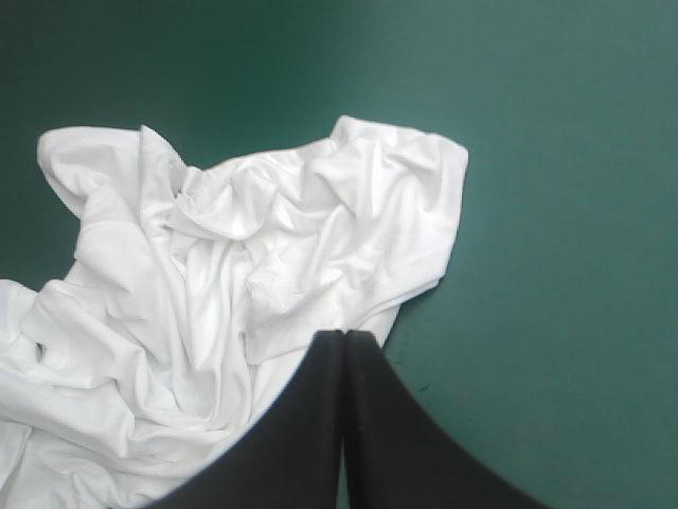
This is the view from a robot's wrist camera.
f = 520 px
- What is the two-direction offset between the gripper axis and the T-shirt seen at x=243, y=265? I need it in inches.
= 3.0 to the left; 3.7 down
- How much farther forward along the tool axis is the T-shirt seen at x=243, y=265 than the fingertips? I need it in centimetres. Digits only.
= 26.5
